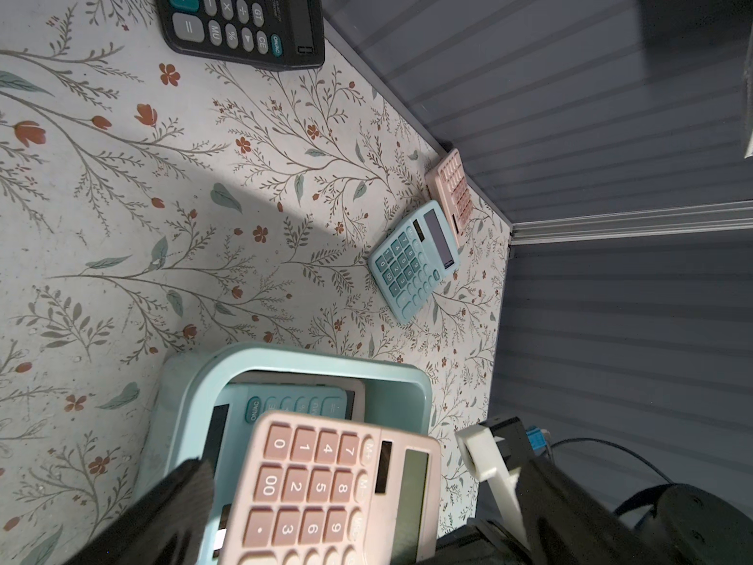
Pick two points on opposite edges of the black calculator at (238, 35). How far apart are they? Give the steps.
Actual size: about 14.5 cm
Edge pixels: (164, 35), (324, 35)
Size in the image = 324 - 164 = 160 px
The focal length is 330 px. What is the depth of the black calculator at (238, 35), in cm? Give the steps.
Depth = focal length * actual size / size in the image = 330 * 14.5 / 160 = 29.9 cm
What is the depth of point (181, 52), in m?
0.28
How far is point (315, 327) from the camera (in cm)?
38.4
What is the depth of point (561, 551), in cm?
7.9
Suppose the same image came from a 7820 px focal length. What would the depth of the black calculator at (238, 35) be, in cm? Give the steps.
Depth = focal length * actual size / size in the image = 7820 * 14.5 / 160 = 708.7 cm
